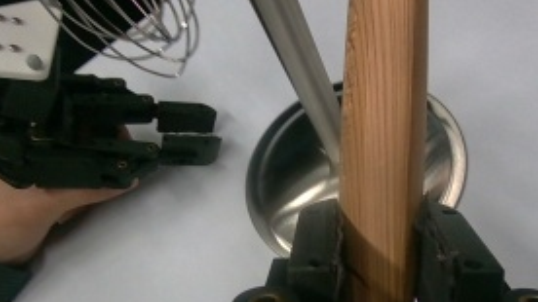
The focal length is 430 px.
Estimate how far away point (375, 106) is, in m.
0.096
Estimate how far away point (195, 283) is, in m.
0.278
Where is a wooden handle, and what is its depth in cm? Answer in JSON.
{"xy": [384, 160], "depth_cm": 9.6}
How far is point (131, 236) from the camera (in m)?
0.310
